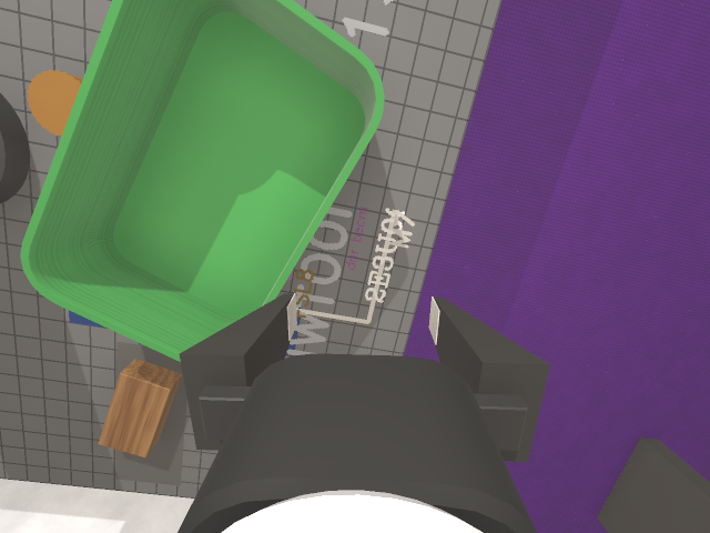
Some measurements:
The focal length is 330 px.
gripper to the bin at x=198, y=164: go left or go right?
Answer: left
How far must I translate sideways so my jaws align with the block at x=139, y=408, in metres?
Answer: left 0.173 metres
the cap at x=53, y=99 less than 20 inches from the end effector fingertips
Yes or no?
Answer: yes
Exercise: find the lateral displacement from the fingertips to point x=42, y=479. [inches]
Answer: left 11.2 inches
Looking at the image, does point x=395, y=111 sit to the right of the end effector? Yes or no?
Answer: yes
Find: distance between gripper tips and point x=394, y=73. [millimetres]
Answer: 158 millimetres
